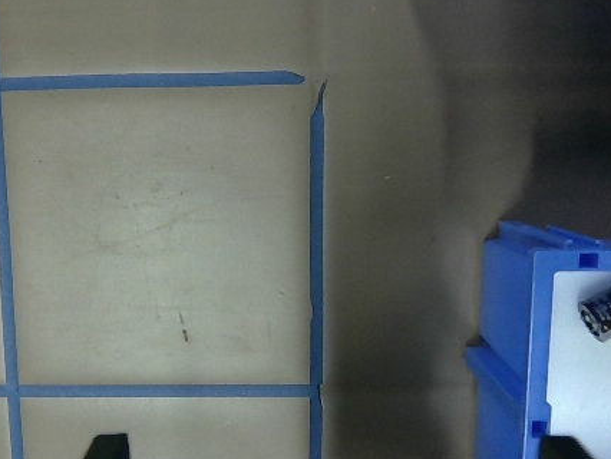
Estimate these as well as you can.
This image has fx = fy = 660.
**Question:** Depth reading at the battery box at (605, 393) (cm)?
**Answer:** 50.1

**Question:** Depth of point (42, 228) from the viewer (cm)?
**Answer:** 49.7

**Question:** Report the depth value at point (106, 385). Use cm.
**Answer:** 51.3

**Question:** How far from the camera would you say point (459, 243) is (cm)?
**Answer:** 50.2

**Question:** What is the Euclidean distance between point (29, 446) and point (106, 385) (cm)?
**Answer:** 8.3

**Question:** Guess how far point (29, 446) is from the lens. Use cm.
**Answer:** 51.9

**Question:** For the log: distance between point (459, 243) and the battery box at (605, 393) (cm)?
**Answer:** 15.3

